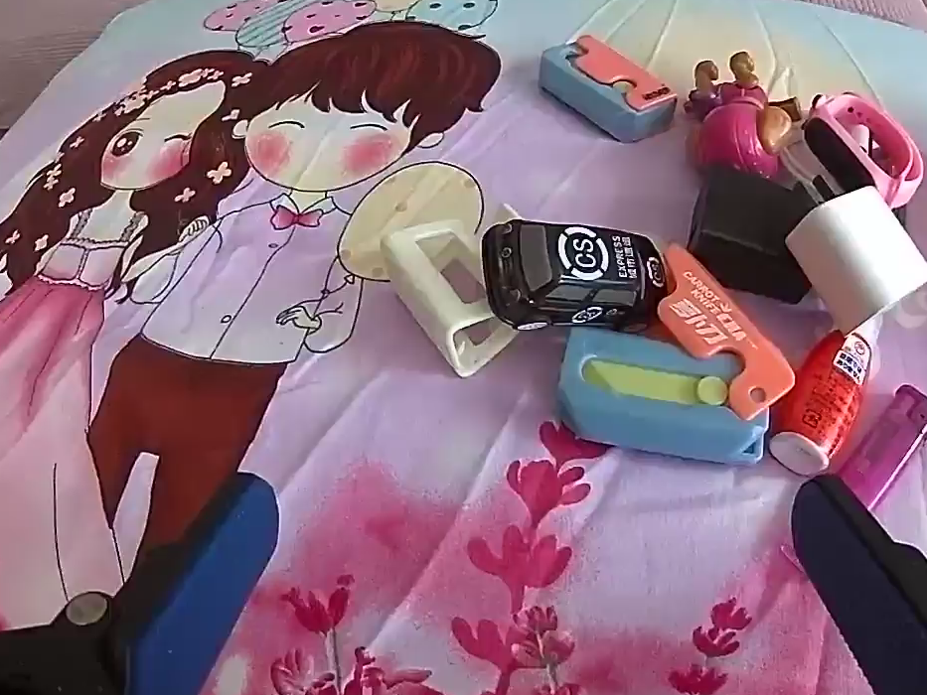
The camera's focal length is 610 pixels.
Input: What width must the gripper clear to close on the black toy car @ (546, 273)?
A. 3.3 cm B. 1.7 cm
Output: A.
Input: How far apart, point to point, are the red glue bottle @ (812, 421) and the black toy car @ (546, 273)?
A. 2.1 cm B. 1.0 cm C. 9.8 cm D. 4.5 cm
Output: C.
